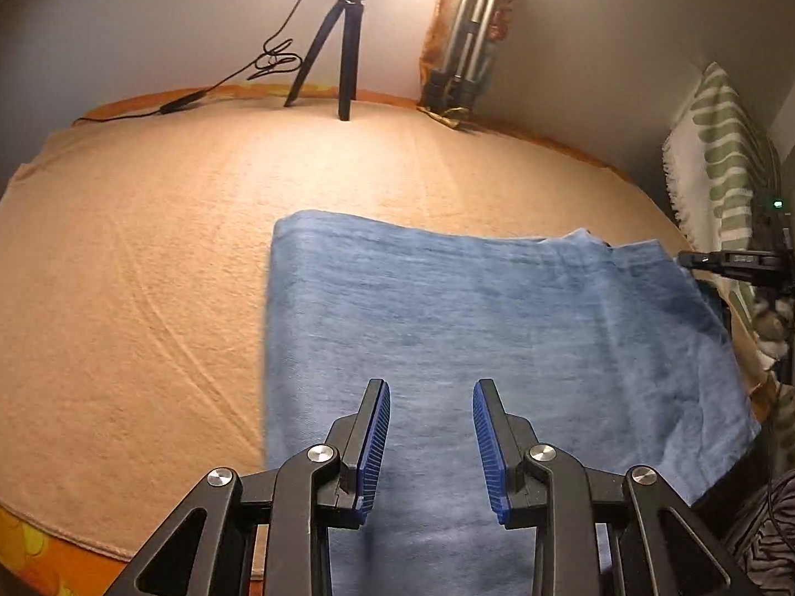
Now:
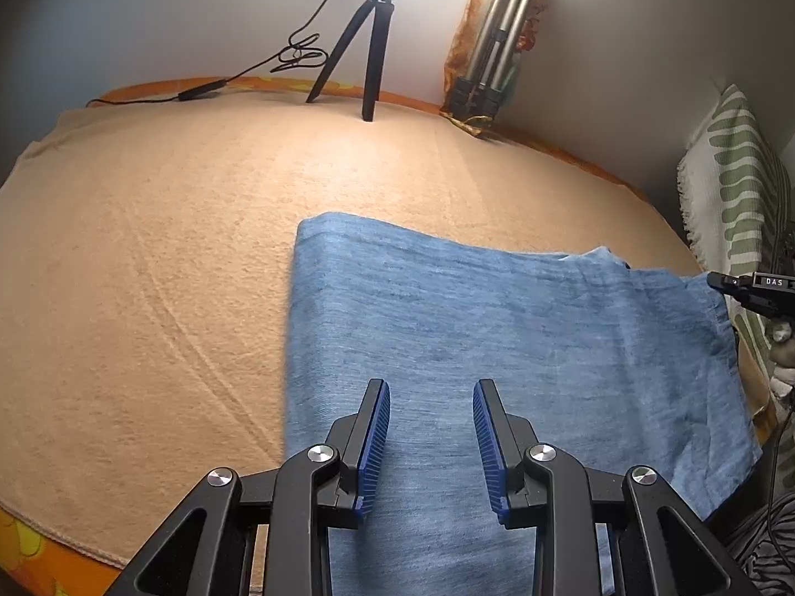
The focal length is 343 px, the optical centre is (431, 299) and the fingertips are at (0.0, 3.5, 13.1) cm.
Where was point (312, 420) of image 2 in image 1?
[286, 405]
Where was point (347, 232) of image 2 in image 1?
[319, 228]
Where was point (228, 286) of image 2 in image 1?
[210, 286]
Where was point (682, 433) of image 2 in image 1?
[672, 412]
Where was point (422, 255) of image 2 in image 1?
[393, 246]
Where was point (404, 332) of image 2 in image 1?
[374, 319]
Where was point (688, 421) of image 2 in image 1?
[678, 399]
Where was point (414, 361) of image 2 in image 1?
[383, 347]
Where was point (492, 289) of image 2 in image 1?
[465, 275]
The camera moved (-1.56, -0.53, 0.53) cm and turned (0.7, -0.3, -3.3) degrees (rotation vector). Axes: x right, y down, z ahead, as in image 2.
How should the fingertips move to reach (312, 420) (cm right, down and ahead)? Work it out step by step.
In image 1: (286, 405)
Lens distortion: too large to triangulate
Estimated depth ≈ 13.6 cm
Right of the camera ≈ -5.2 cm
Down from the camera ≈ 5.3 cm
From the fingertips = (right, down, depth) - fingertips = (-5.2, 5.3, 13.6) - (0.0, 3.5, 13.1) = (-5.2, 1.8, 0.5) cm
Would closing now pinch that exact spot? no
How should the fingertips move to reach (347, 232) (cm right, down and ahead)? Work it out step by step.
In image 1: (319, 228)
Lens distortion: too large to triangulate
Estimated depth ≈ 20.7 cm
Right of the camera ≈ -5.2 cm
Down from the camera ≈ -4.2 cm
From the fingertips = (right, down, depth) - fingertips = (-5.2, -4.2, 20.7) - (0.0, 3.5, 13.1) = (-5.2, -7.7, 7.6) cm
Would closing now pinch that exact spot? no
